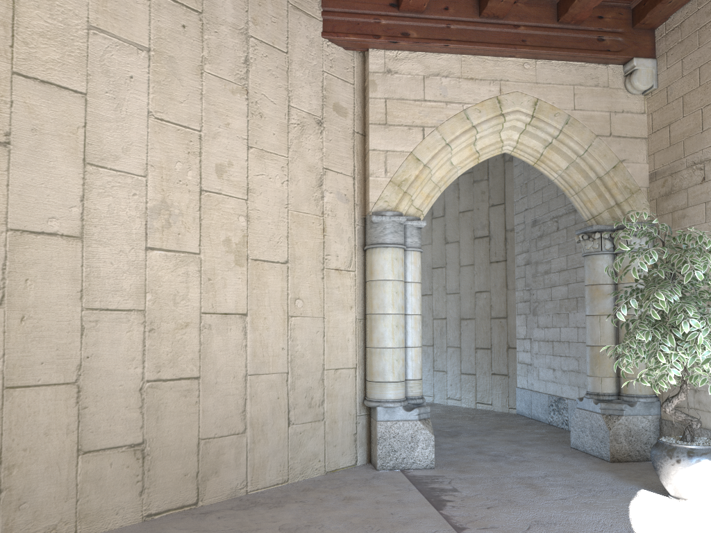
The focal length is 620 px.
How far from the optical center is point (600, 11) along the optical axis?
4.49m

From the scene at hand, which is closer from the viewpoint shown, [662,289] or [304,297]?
[662,289]

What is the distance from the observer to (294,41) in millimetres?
3978

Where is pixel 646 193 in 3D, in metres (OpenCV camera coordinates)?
(2.17, -0.76, 4.60)

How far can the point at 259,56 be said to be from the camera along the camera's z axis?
12.3 ft

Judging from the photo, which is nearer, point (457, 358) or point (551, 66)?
point (551, 66)

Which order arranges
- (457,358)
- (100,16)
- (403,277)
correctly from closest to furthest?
1. (100,16)
2. (403,277)
3. (457,358)

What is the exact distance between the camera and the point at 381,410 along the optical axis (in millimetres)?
4154

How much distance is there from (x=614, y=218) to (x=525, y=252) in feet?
6.95

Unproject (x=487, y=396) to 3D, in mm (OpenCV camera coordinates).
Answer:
(1578, 1212, 7340)

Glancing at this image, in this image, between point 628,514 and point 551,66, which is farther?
point 551,66

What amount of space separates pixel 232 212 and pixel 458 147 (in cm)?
183

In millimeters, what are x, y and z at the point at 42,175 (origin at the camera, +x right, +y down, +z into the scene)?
(-1388, -532, 2729)

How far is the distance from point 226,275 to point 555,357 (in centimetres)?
381

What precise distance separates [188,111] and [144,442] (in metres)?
1.76

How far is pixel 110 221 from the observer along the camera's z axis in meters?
2.96

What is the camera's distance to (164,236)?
3190 millimetres

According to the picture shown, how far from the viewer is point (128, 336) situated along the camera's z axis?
3014 millimetres

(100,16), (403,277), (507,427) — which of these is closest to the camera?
(100,16)

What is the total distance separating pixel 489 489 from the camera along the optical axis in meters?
3.63

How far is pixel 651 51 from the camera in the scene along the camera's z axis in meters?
4.53

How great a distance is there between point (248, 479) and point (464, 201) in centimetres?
516

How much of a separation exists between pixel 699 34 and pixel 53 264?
165 inches
